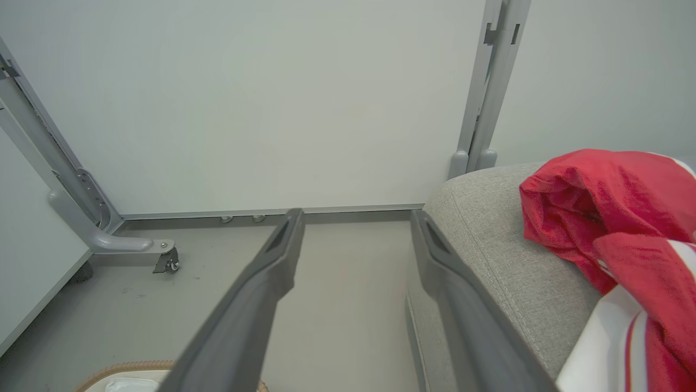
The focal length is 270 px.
Looking through the camera, the spot at (x=572, y=212) is about 23 cm away.
The distance between the camera and the spot at (x=123, y=348) comes out to 53 cm.
The z-distance from the camera to the spot at (x=373, y=161) is 66 cm.
The spot at (x=530, y=227) appears at a camera distance of 25 cm.
From where the picture was taken, the spot at (x=396, y=88) is about 56 cm away.
The z-distance from the camera to the spot at (x=584, y=81) is 54 cm.
From where the picture was taken, the spot at (x=168, y=19) is about 48 cm away.
